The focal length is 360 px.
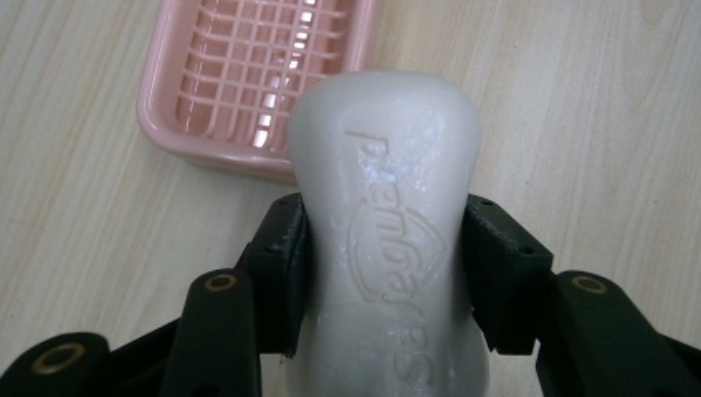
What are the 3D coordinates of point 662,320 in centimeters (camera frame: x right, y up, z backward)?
(13.8, -5.4, -15.8)

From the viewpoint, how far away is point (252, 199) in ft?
0.548

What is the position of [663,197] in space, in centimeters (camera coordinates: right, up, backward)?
(14.3, 0.1, -16.2)

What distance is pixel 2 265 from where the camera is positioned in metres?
0.168

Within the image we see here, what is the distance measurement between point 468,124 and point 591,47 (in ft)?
0.451

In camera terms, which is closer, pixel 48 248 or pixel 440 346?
pixel 440 346

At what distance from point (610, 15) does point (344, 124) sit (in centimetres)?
17.4

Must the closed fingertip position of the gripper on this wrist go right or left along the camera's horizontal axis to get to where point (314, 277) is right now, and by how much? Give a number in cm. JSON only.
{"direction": "left", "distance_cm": 1.7}

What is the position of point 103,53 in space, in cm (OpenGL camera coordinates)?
(-12.3, 7.2, -17.7)

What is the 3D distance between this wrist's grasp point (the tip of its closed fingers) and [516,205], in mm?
84

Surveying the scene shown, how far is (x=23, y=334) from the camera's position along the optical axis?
0.165m

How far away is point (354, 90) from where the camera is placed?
0.260 feet

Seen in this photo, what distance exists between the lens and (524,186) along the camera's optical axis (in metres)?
0.165

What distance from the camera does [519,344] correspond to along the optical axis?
7.3 cm

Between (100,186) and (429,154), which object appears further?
(100,186)

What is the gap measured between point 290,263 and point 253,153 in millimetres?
77

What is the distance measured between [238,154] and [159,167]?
0.189 ft

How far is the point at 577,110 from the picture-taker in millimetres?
168

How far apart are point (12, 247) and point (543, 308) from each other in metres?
0.221

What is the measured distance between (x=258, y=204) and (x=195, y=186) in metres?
0.031

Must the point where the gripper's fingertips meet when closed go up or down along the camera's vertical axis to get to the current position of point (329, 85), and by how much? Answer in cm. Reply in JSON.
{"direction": "up", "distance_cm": 3.3}

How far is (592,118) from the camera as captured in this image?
0.548ft

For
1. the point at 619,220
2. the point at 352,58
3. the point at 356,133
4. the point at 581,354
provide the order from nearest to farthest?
the point at 581,354 < the point at 356,133 < the point at 352,58 < the point at 619,220

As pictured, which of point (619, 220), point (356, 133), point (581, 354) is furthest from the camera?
point (619, 220)

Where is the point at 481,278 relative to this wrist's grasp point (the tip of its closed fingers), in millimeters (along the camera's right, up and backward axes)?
(19, -10, 35)

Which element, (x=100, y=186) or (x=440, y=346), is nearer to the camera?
(x=440, y=346)

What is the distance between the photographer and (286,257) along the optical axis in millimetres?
70
